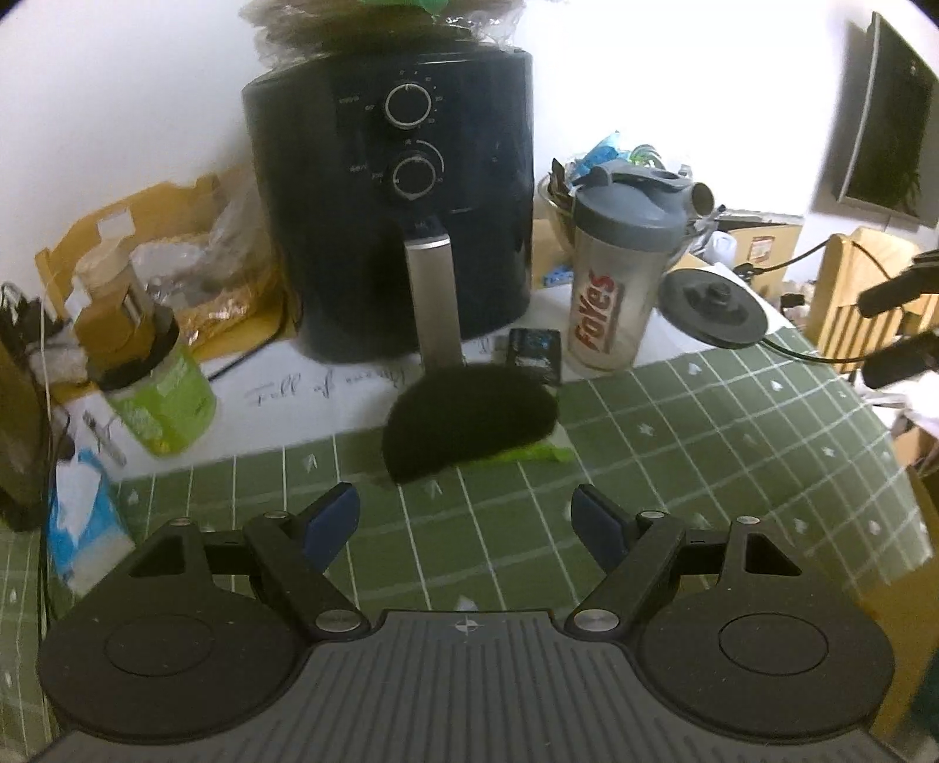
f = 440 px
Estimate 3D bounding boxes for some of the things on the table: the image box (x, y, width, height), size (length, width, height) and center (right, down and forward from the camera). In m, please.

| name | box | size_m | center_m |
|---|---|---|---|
| dark brown oval object | [382, 364, 176, 120] | [0.122, 0.054, 0.062] | [-0.003, 0.033, 0.317] |

